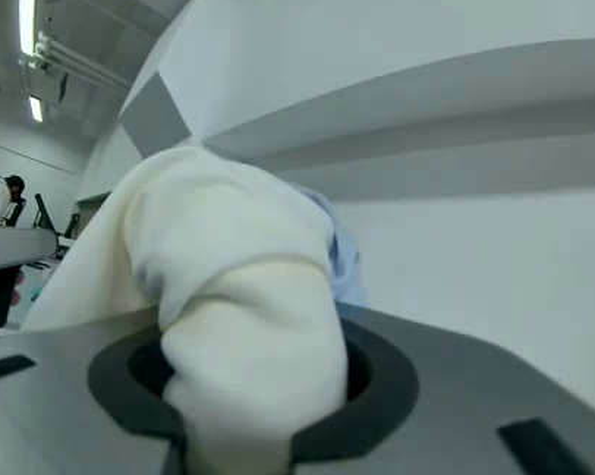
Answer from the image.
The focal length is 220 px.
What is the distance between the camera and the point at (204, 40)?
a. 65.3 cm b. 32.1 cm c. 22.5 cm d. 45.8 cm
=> d
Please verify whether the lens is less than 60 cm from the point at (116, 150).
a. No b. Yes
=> a
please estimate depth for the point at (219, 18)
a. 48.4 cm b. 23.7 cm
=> a
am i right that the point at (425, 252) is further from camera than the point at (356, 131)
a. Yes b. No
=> b
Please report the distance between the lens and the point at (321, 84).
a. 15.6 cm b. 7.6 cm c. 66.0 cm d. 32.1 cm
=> d
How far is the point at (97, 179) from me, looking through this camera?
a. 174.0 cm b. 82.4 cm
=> a
